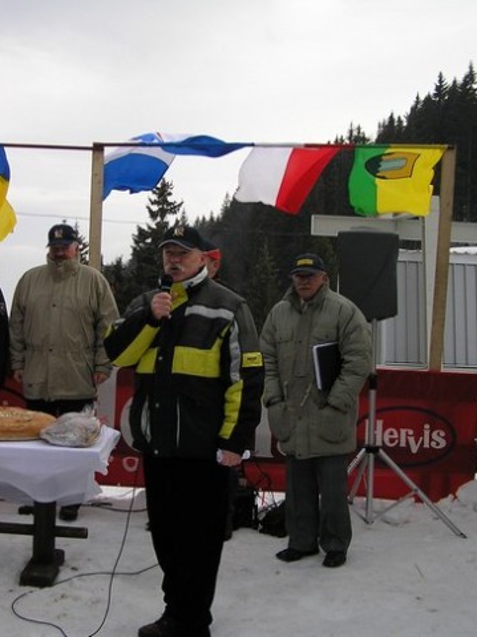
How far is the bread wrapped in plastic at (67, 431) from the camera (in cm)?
384.0
